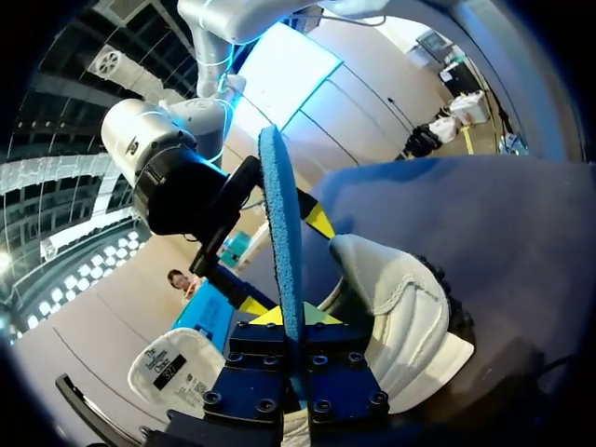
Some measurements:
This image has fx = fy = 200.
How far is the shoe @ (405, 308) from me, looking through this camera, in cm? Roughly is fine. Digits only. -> 7
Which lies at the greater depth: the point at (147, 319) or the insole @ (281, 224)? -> point at (147, 319)
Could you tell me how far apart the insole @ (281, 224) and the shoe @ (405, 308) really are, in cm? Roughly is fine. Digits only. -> 6
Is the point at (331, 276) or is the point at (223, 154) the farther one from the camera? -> point at (223, 154)
